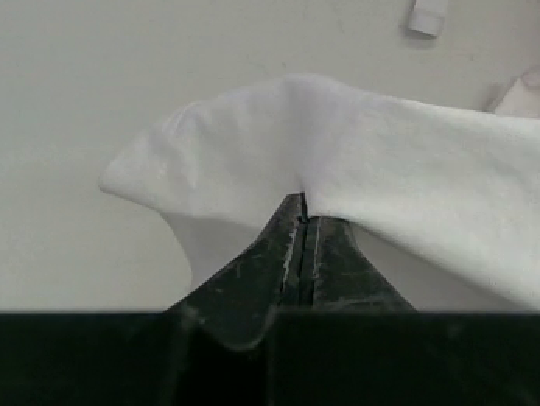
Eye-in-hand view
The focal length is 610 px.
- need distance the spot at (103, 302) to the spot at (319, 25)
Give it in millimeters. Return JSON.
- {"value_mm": 293}
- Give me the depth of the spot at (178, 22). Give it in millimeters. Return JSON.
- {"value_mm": 547}
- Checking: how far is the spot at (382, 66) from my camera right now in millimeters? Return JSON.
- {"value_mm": 523}
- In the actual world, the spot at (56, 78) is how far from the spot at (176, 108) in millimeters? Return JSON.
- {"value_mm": 108}
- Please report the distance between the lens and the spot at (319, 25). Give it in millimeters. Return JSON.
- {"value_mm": 538}
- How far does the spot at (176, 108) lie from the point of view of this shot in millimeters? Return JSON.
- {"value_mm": 525}
